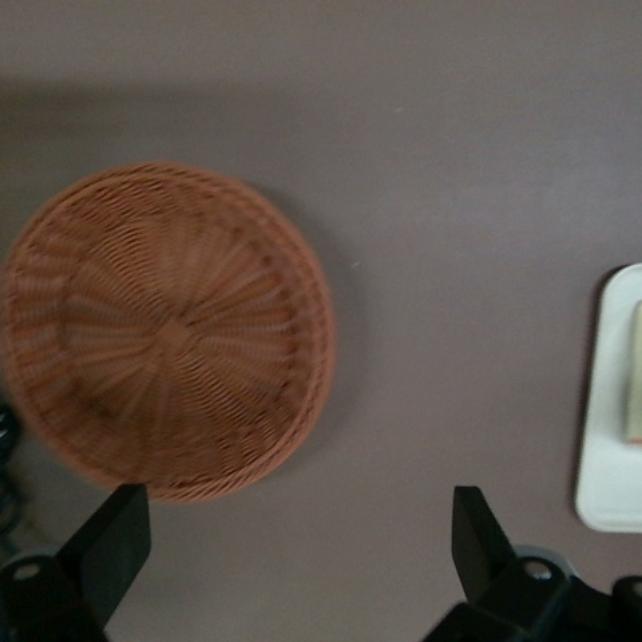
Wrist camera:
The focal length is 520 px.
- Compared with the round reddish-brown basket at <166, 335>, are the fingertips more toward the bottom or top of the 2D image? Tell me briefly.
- The fingertips are closer to the bottom edge than the round reddish-brown basket at <166, 335>.
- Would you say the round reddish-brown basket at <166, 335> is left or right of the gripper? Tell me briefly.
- Left, no doubt.
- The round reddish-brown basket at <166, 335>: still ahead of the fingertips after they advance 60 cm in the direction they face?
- no
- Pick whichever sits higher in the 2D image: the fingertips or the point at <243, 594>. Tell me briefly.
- The fingertips are higher in the 2D image.
